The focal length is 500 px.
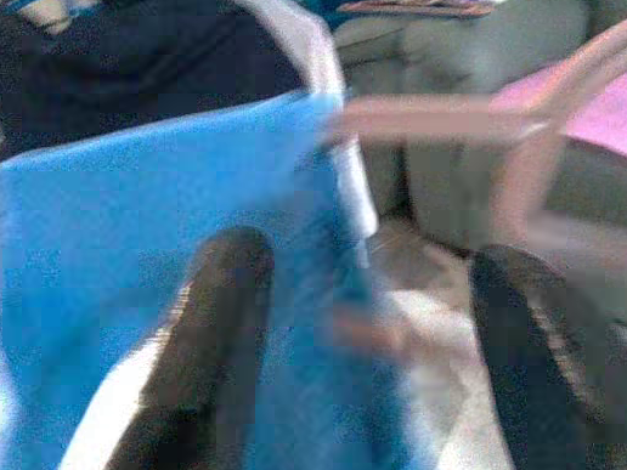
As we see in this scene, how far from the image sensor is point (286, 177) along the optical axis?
156 mm

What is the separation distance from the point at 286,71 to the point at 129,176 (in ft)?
1.853

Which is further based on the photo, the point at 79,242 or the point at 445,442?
the point at 445,442

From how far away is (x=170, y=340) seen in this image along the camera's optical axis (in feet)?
0.217

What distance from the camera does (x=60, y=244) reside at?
0.190 meters

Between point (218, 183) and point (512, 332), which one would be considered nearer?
point (512, 332)

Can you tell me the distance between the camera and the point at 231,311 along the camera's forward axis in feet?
0.238

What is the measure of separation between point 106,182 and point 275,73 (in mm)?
559

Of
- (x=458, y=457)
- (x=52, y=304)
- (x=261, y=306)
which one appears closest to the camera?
(x=261, y=306)

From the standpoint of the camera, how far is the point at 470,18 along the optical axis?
0.997 meters

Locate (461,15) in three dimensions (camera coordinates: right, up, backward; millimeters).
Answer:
(307, 459, -1000)

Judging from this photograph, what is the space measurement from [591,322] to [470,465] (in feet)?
2.883

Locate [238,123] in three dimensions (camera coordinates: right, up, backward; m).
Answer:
(-0.024, 0.036, -0.159)

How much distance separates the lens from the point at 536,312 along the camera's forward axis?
72 mm

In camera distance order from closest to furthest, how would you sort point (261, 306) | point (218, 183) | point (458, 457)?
point (261, 306) → point (218, 183) → point (458, 457)

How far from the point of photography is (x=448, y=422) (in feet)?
2.941

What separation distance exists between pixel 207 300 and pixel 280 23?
737 millimetres

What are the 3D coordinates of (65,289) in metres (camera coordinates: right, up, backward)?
(-0.096, -0.021, -0.194)

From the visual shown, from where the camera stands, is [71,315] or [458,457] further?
[458,457]

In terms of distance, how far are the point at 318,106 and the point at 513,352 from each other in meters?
0.098

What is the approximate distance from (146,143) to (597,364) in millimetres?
153

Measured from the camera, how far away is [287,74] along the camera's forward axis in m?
0.700

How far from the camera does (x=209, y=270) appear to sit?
8.1cm
